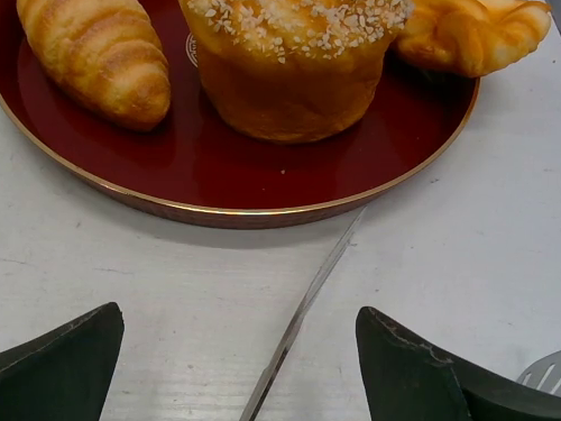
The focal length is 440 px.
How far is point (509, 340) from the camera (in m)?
0.211
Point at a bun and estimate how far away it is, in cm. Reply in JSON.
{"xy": [291, 62], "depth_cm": 18.9}
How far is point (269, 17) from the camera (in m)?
0.183
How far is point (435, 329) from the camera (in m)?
0.211
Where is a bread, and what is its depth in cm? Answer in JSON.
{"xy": [93, 42], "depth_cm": 22.7}
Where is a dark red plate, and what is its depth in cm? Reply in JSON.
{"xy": [195, 172], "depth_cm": 23.9}
